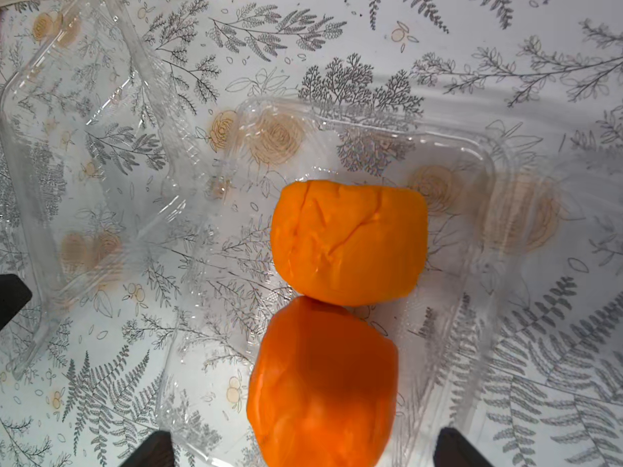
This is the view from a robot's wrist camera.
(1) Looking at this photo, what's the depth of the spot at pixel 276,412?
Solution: About 5.2 inches
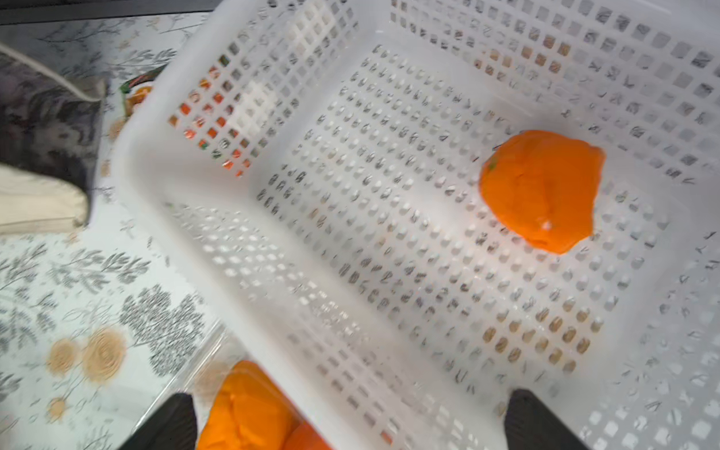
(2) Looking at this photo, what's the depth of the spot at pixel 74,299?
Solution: About 13.4 inches
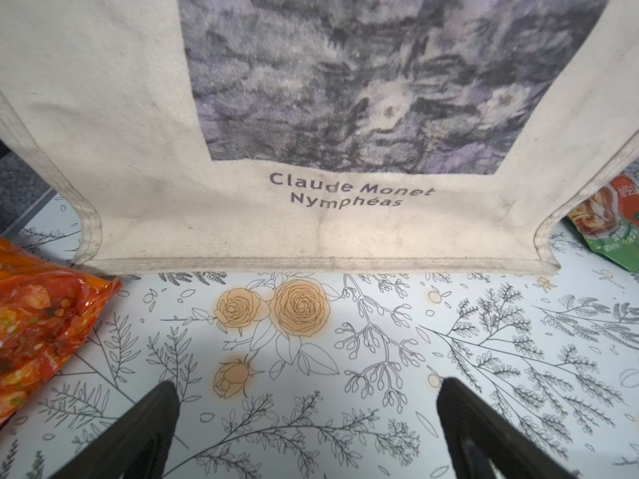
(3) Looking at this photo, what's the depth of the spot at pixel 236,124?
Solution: About 4.8 inches
